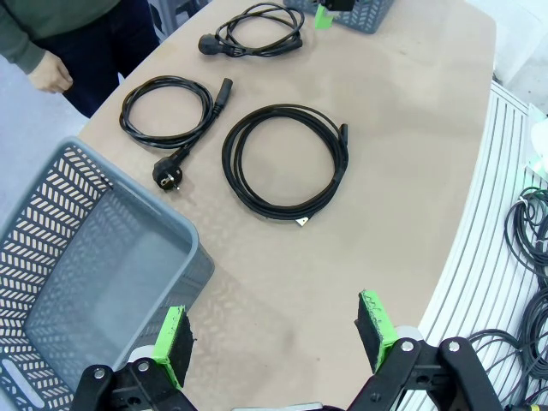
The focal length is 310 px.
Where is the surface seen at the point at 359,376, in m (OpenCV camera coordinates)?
(0.098, 0.190, 0.339)

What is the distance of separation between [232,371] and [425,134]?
1.436 ft

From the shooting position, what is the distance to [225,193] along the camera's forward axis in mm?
402

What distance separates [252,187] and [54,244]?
0.292 meters

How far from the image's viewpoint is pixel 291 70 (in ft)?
1.522

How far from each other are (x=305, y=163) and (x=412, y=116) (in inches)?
7.85

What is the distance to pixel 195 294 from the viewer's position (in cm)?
34.5

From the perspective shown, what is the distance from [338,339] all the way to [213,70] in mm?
447

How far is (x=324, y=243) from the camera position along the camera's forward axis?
1.262ft

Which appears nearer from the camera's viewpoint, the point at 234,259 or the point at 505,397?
the point at 234,259

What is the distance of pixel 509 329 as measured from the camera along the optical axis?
1.605ft

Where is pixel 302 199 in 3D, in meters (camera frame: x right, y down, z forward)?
(0.030, -0.028, 0.400)

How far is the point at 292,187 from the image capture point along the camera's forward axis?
405 mm

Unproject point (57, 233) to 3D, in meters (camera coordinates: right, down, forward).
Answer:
(-0.303, 0.016, 0.347)

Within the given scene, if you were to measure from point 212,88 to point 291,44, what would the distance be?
0.153m

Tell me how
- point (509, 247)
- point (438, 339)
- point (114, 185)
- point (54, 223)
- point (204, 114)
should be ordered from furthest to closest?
1. point (509, 247)
2. point (438, 339)
3. point (204, 114)
4. point (114, 185)
5. point (54, 223)

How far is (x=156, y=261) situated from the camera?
0.376 metres

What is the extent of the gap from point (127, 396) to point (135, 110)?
47.1 centimetres

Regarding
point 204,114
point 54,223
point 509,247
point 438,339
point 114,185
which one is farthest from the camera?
point 509,247

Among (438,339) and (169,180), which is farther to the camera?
(438,339)

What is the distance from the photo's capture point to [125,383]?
0.086m

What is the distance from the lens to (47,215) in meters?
0.316

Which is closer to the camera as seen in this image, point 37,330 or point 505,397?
point 37,330
